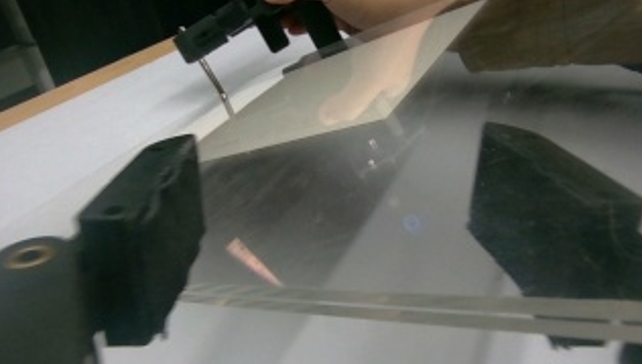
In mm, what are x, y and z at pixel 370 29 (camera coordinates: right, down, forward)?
(36, -111, 324)

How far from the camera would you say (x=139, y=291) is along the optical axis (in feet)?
0.255

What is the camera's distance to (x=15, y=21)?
1.554 m

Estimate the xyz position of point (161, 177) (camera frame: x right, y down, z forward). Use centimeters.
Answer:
(-3.2, -0.1, 8.8)

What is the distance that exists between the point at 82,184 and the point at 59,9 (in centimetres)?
219.3

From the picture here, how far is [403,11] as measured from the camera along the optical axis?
316 mm

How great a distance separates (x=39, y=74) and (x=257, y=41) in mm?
1548

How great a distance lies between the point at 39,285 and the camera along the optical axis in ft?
0.215

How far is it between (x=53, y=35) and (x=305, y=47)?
6.774ft

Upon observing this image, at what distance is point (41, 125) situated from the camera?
379 millimetres

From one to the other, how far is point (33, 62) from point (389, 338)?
1912 mm

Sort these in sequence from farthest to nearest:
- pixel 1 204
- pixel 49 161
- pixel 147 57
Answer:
pixel 147 57
pixel 49 161
pixel 1 204

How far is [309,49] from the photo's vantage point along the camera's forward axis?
48.1 centimetres

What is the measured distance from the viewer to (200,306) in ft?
0.669

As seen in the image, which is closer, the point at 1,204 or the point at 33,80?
the point at 1,204

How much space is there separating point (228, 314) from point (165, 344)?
0.096 ft

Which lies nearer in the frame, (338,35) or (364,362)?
(364,362)

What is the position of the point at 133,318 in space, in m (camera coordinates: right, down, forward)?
(-0.034, 0.025, 0.079)

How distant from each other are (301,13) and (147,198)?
11.88 inches

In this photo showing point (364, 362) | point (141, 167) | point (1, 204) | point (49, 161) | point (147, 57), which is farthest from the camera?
point (147, 57)

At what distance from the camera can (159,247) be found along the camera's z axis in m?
0.083

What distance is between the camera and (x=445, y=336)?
18.2 cm

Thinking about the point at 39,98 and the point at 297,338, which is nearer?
the point at 297,338
